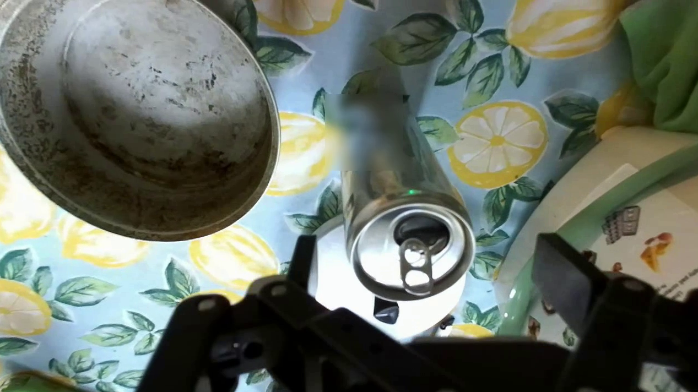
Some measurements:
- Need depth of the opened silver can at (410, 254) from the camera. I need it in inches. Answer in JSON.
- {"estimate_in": 6.7}
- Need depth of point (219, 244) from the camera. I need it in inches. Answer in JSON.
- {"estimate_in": 13.8}
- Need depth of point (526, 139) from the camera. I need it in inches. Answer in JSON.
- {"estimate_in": 12.4}
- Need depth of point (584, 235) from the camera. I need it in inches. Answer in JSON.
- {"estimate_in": 10.4}
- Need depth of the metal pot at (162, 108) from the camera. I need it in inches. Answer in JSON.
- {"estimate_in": 11.2}
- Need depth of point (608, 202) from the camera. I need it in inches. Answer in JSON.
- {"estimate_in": 10.0}
